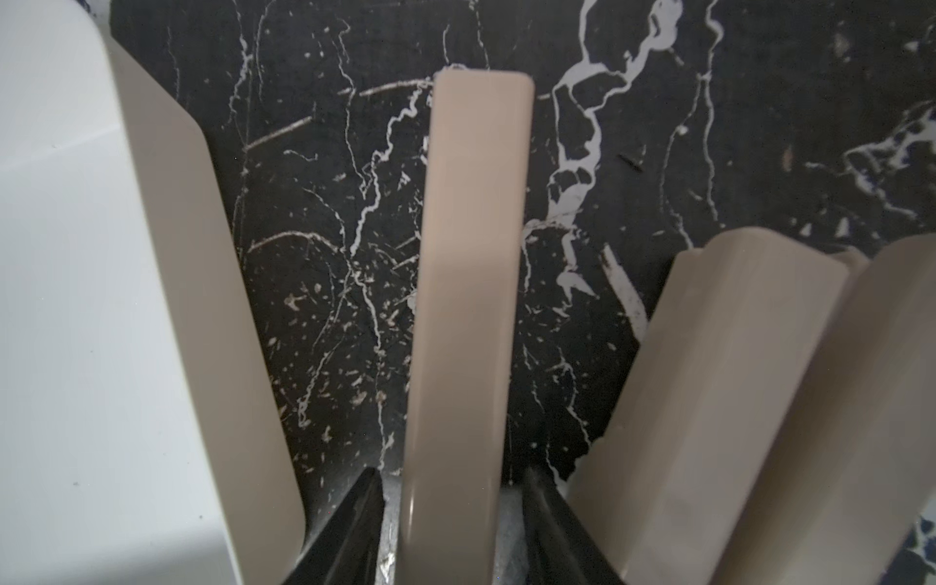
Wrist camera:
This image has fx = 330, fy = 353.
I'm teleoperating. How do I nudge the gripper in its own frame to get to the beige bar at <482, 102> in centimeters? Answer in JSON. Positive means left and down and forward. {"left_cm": -0.6, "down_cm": -9.2, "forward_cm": 3.4}
